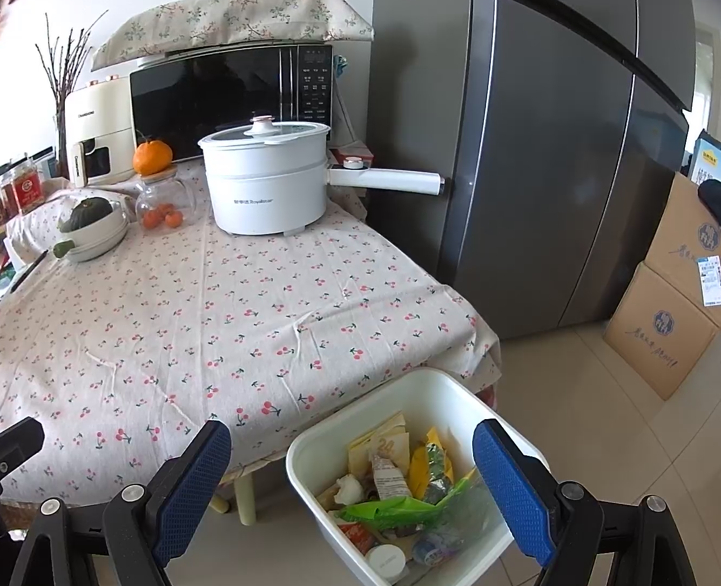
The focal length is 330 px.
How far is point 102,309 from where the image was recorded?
1.253ft

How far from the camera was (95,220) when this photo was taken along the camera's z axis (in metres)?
0.487

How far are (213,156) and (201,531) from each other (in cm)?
61.2

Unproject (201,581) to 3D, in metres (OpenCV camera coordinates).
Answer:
(-0.249, 0.437, 0.321)

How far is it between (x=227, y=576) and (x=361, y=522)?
0.272 meters

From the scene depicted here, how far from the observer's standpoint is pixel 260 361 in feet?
1.069

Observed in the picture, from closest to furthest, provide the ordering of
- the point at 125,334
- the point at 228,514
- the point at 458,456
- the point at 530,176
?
the point at 125,334, the point at 458,456, the point at 228,514, the point at 530,176

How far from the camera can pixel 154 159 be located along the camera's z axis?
1.664 feet

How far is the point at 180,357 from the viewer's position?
12.69 inches

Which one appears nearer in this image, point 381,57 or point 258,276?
point 258,276

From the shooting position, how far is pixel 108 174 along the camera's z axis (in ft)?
2.050

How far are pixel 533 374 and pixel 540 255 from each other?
0.972 ft

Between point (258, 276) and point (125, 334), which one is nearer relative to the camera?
point (125, 334)

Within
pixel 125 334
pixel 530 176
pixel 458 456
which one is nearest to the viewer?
pixel 125 334

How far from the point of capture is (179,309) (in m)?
0.390

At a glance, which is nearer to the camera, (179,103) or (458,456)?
(458,456)

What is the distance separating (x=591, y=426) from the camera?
59.5cm

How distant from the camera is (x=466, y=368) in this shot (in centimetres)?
38.8

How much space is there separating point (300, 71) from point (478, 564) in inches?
32.77

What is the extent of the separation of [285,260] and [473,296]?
0.376m

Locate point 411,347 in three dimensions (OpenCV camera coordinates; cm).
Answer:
(5.5, 5.7, 34.7)

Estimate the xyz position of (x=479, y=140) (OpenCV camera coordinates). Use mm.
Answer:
(187, -247, 466)

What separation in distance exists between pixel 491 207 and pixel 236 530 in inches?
27.25
